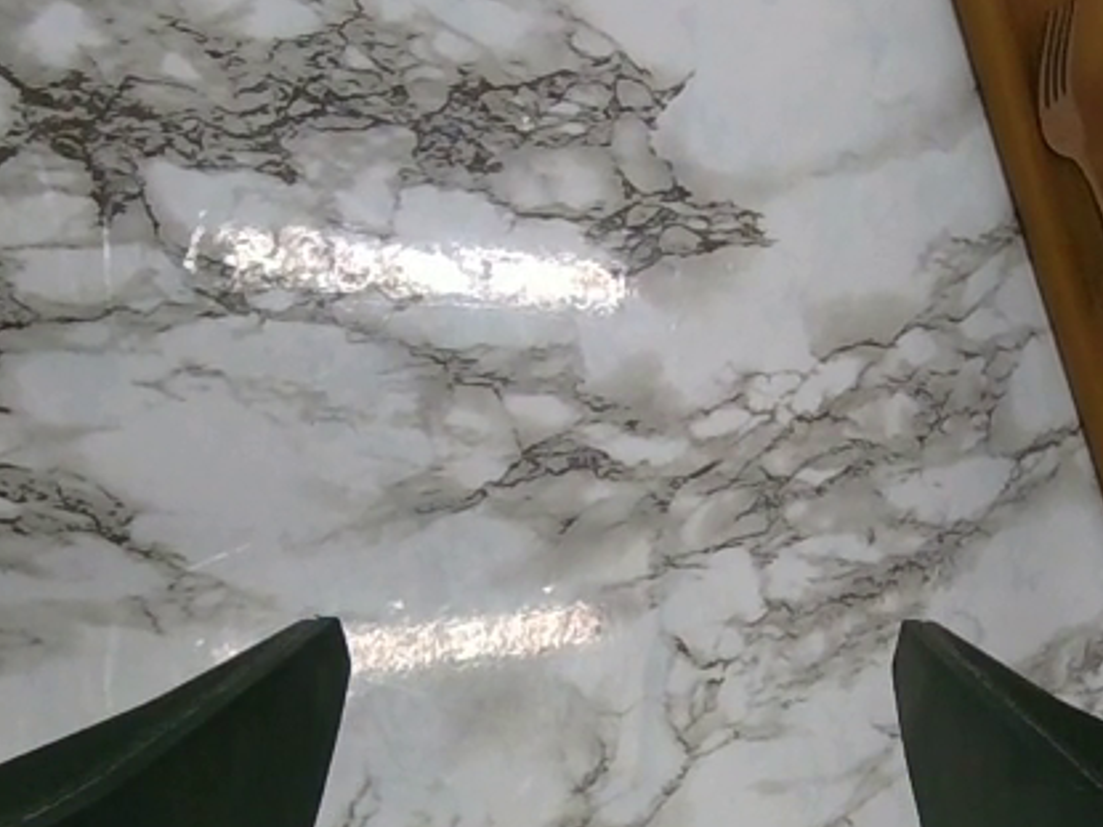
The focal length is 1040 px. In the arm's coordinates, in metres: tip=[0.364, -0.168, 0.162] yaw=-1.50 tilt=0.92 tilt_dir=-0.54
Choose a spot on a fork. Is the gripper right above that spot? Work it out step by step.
Fork: at (1059, 107)
Spot straight below the gripper: (295, 511)
Offset right in the image: about 0.301 m
Offset up in the image: about 0.133 m
Image right, in the arm's axes = (cos(yaw), sin(yaw)) = (cos(-1.50), sin(-1.50)) = (0.071, -0.997)
Image up, in the arm's axes = (-sin(yaw), cos(yaw)) = (0.997, 0.071)
Move = offset right * image right + offset up * image up = 0.301 * (0.071, -0.997) + 0.133 * (0.997, 0.071) = (0.154, -0.291) m
Target = tip + move = (0.364, -0.168) + (0.154, -0.291) = (0.518, -0.459) m
Distance to move = sqrt(0.154^2 + (-0.291)^2) = 0.329 m
Lined up (within 0.02 m)? 0.329 >= 0.02, so no
